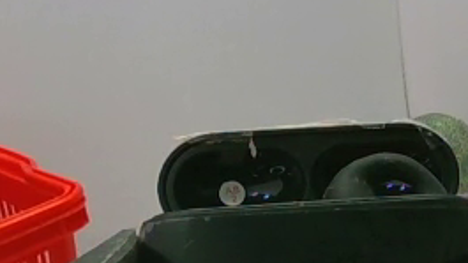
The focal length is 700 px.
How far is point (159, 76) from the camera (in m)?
0.815
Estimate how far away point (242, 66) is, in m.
0.886
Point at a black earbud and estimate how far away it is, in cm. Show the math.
Position in the image: (380, 175)
Edge pixels: (333, 179), (430, 172)
Apparent size = √((430 − 333)² + (179 − 172)²) = 97 px
Real size ≈ 2.1 cm
Depth = focal length × real size / apparent size = 700 × 2.1 / 97 = 15.2 cm
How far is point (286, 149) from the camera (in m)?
0.156
